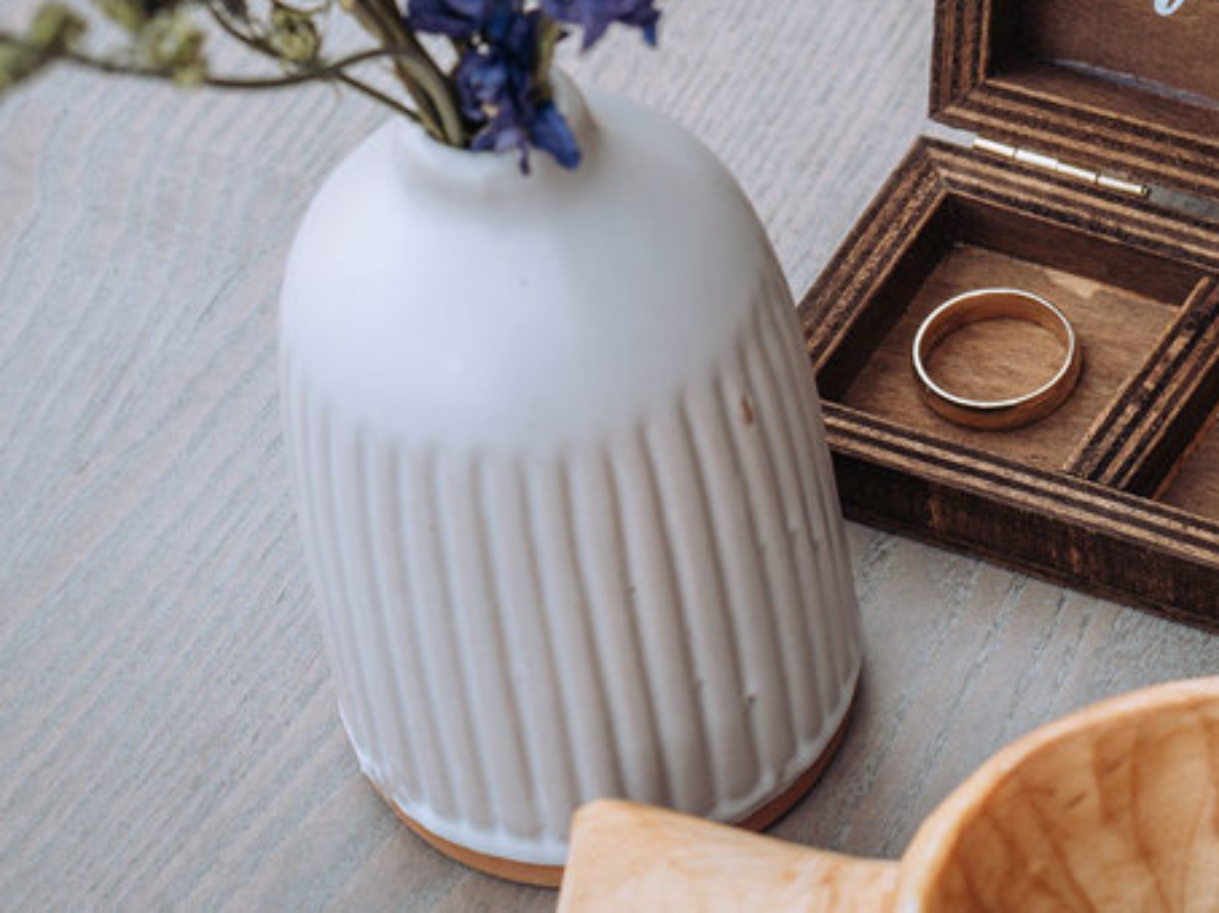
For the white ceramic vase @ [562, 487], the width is 7.3 cm.
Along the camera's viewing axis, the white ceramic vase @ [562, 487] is 42.0 cm out.
